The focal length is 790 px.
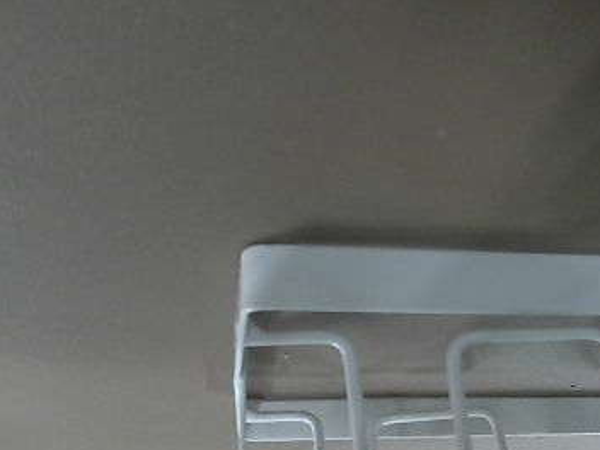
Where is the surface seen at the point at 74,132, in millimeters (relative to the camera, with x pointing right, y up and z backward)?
(-35, 14, -129)

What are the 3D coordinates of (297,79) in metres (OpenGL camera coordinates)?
(0.000, 0.021, -0.116)

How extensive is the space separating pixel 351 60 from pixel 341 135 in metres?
0.02

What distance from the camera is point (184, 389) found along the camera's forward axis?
0.27 metres

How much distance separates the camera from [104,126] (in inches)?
5.01

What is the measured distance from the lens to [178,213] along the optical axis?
153 millimetres

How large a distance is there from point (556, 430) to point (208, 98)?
0.21m

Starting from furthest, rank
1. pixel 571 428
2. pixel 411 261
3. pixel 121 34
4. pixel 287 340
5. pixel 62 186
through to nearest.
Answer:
pixel 571 428 → pixel 287 340 → pixel 411 261 → pixel 62 186 → pixel 121 34

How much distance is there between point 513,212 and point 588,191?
1.5 cm

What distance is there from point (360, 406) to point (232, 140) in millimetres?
94

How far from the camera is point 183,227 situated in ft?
0.52

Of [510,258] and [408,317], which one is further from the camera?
[408,317]

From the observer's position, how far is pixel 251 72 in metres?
0.12

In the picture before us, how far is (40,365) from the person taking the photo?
23.7 cm

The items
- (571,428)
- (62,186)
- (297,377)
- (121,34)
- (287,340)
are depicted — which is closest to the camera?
(121,34)

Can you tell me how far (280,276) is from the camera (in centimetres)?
16.1

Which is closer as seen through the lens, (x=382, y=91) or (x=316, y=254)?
(x=382, y=91)

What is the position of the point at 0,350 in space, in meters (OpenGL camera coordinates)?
(-0.081, -0.035, -0.225)

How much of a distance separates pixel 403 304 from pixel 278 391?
118 millimetres

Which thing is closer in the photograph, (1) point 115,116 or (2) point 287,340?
(1) point 115,116

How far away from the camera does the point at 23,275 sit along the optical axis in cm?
17.8

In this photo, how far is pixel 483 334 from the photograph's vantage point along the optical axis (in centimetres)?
20.9

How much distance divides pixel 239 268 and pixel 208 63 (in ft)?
0.23
